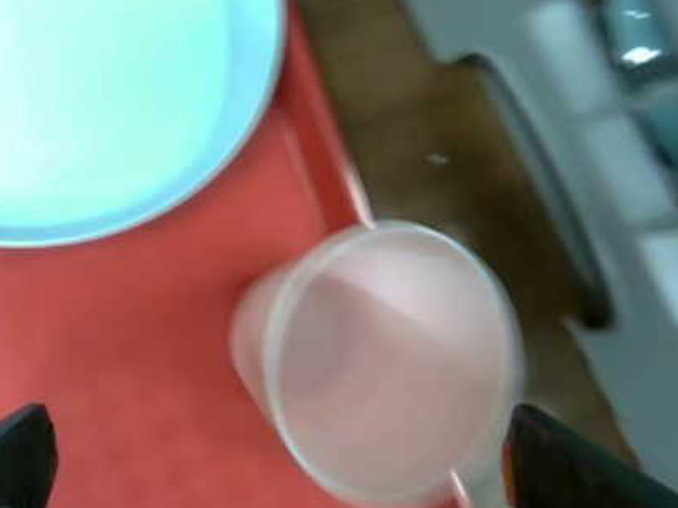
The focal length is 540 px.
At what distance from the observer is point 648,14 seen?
193 mm

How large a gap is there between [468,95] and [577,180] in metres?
0.067

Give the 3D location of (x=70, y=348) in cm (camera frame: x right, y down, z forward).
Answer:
(-10.0, 3.5, 19.2)

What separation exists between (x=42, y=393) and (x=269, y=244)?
103mm

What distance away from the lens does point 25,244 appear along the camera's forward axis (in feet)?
0.561

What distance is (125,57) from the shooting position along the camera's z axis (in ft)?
0.663

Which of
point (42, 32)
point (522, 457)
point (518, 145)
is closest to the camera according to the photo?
point (522, 457)

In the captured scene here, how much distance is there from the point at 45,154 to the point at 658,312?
257 mm

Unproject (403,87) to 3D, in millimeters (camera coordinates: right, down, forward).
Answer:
(30, -78, 257)

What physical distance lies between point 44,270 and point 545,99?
212 mm

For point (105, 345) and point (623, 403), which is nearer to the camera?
point (105, 345)

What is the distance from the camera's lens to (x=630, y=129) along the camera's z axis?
0.218 metres

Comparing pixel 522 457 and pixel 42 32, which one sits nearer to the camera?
pixel 522 457

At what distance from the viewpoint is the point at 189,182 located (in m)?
0.197

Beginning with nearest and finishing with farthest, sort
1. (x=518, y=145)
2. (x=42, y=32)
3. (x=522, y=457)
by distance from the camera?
(x=522, y=457) < (x=42, y=32) < (x=518, y=145)

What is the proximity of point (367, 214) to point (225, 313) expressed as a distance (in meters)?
0.072

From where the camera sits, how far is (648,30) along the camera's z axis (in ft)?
0.644

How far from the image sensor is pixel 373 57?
0.251 m

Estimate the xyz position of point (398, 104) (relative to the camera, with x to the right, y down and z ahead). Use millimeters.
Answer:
(27, -70, 255)

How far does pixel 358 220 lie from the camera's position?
0.745 ft

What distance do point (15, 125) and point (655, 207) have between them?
0.815ft

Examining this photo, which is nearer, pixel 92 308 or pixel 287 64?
pixel 92 308

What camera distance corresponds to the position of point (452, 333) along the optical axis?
6.84 inches
